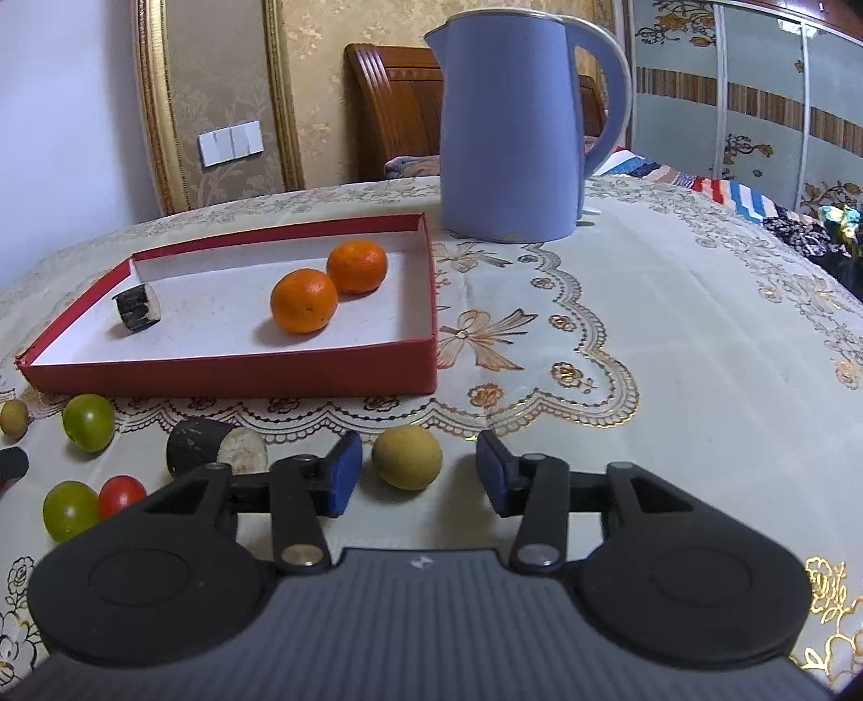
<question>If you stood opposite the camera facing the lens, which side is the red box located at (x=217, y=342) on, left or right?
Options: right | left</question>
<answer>right</answer>
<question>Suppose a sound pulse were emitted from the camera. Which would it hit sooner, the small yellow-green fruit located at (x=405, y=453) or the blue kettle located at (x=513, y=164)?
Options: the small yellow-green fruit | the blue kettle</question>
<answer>the small yellow-green fruit</answer>
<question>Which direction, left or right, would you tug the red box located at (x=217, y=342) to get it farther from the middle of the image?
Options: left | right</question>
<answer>left</answer>
